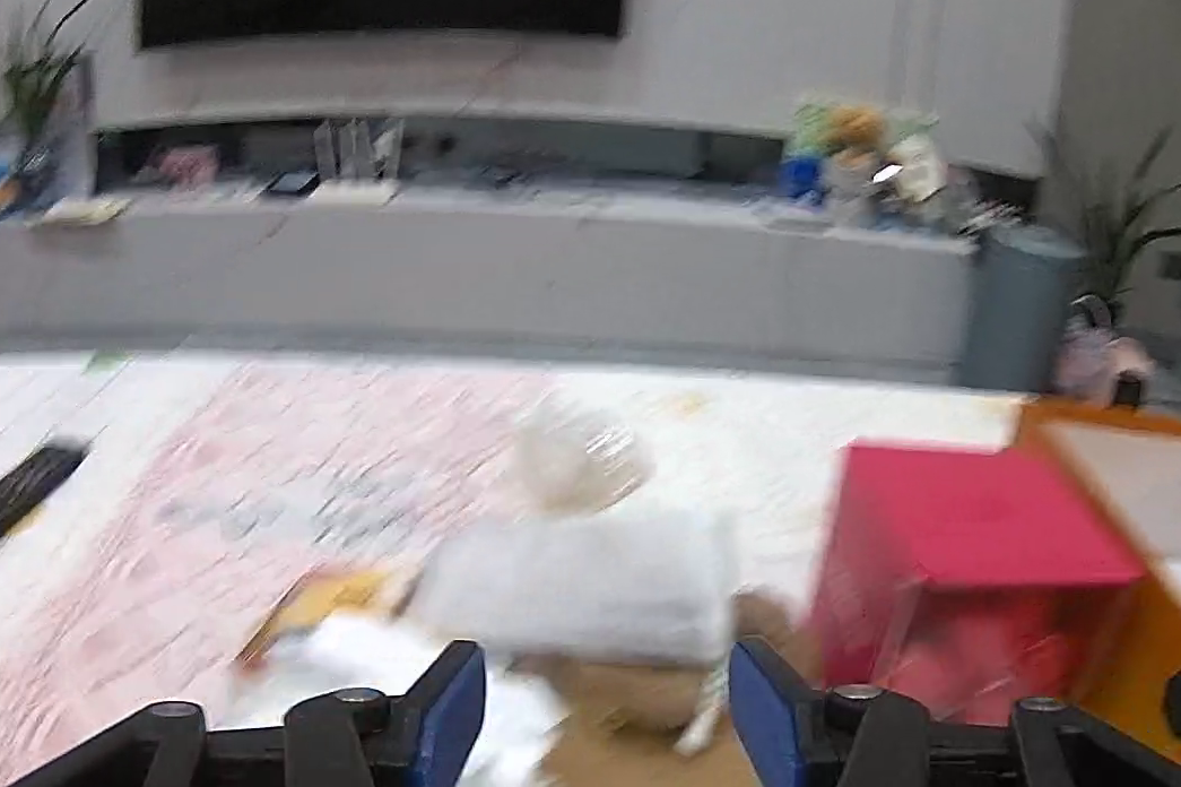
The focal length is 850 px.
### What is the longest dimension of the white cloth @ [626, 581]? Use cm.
around 13.6 centimetres

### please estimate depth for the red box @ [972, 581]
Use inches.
around 11.7 inches

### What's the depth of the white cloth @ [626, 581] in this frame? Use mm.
around 352 millimetres

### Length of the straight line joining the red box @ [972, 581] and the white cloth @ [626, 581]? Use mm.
around 141 millimetres

